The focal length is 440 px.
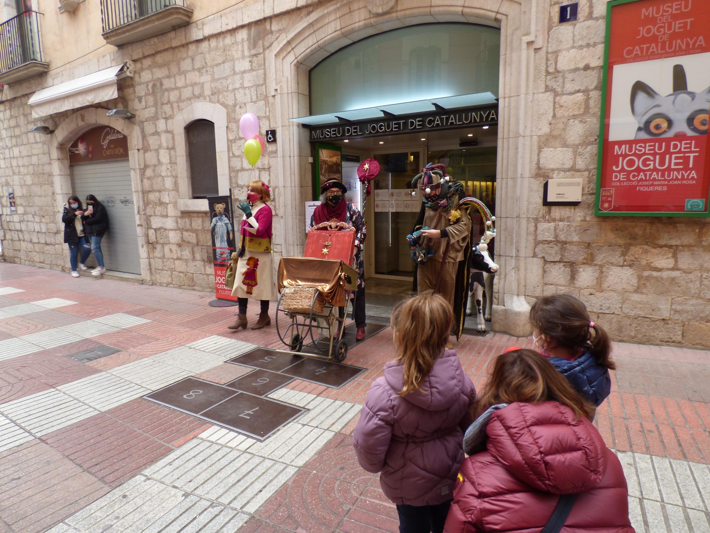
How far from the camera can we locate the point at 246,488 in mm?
2812

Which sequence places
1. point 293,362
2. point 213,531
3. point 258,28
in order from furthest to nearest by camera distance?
point 258,28, point 293,362, point 213,531

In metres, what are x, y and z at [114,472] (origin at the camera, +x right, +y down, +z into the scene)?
(-1.65, 1.41, 3.00)

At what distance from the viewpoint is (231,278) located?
637 centimetres

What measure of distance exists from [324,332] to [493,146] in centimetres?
401

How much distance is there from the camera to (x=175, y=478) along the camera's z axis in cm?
292

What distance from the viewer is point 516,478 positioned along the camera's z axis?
129cm

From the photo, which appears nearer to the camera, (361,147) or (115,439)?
(115,439)

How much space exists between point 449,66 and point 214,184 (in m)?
4.97

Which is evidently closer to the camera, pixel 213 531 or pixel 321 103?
pixel 213 531

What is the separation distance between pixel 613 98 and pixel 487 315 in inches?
123

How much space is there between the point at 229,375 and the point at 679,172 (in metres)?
5.24

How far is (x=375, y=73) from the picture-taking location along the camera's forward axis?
705 cm

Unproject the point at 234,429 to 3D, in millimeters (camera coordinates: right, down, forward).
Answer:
(-971, 1312, 3543)

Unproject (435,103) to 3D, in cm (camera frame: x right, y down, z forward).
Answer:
(107, -216, 582)

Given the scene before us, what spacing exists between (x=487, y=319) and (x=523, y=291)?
88 cm

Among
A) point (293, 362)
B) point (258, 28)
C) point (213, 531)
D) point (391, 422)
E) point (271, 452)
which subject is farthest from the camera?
point (258, 28)

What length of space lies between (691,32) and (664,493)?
4.48 m

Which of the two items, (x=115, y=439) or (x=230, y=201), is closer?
(x=115, y=439)

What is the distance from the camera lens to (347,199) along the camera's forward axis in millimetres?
8758

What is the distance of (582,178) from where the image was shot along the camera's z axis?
5.14 metres

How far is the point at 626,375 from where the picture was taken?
4.36m

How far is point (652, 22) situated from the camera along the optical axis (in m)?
4.65
